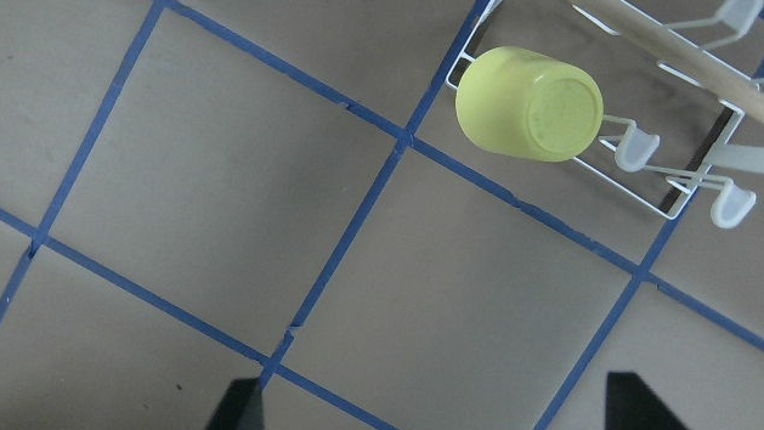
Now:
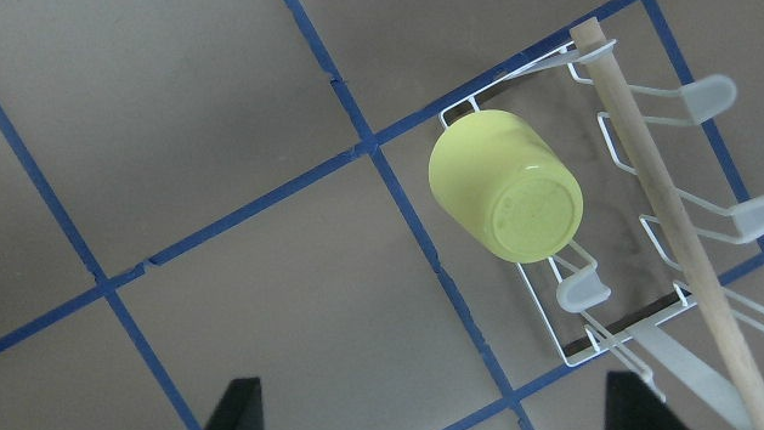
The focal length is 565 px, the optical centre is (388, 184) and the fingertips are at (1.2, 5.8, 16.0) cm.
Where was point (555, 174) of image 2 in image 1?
[559, 73]
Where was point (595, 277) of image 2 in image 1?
[640, 132]
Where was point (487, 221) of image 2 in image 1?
[529, 140]
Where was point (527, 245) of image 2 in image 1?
[572, 139]
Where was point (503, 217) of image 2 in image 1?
[539, 129]
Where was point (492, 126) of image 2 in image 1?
[491, 65]
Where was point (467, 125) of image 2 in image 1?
[471, 76]
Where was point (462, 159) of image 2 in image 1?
[483, 105]
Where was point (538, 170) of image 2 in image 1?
[545, 78]
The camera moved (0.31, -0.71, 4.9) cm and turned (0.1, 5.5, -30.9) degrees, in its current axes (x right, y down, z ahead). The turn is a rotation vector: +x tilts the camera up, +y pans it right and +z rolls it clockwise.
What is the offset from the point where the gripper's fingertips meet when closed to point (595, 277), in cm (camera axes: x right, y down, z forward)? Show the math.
In image 1: (640, 132)
Lens distortion: small
With the camera's turn undone = (640, 132) rotated by (-0.1, -5.5, 30.9) degrees = (571, 253)
Shift in x = 571 - 595 = -24 px
Pixels from centre = 571 - 388 = 183 px
Depth = (focal length * move right - pixels from centre * move ahead) / shift = (565 * 0.31 - 183 * 4.9) / (-24) = (175.15 - 896.7) / (-24) = -721.55 / (-24) = 30.1 cm
Right of the camera = (x - centre x) * depth / focal length = (595 - 388) * 30.1 / 565 = 11.0 cm
Down from the camera = (y - centre y) * depth / focal length = (277 - 184) * 30.1 / 565 = 5.0 cm
Offset = (right, down, depth) - fingertips = (11.0, 5.0, 30.1) - (1.2, 5.8, 16.0) = (9.8, -0.8, 14.1) cm
Between the fingers? no
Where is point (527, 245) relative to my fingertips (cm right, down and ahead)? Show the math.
In image 1: (572, 139)
Lens distortion: small
With the camera's turn undone = (572, 139) rotated by (-0.1, -5.5, 30.9) degrees = (513, 225)
Shift in y = 225 - 245 = -20 px
Pixels from centre = 225 - 184 = 41 px
Depth = (focal length * move down - pixels from centre * move ahead) / shift = (565 * (-0.71) - 41 * 4.9) / (-20) = (-401.15 - 200.9) / (-20) = -602.05 / (-20) = 30.1 cm
Right of the camera = (x - centre x) * depth / focal length = (527 - 388) * 30.1 / 565 = 7.4 cm
Down from the camera = (y - centre y) * depth / focal length = (245 - 184) * 30.1 / 565 = 3.2 cm
Offset = (right, down, depth) - fingertips = (7.4, 3.2, 30.1) - (1.2, 5.8, 16.0) = (6.2, -2.6, 14.1) cm
Between the fingers? no
